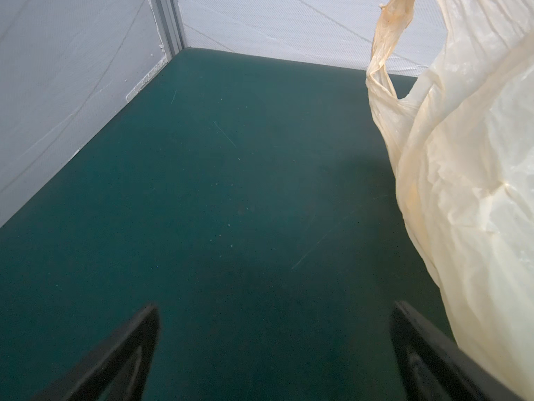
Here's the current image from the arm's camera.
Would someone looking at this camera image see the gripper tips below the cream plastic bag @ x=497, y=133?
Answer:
yes
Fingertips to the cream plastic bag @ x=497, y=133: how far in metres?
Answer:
approx 0.112 m
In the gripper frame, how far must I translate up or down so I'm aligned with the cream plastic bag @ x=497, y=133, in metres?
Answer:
0.064 m up
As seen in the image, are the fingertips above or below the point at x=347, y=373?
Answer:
above
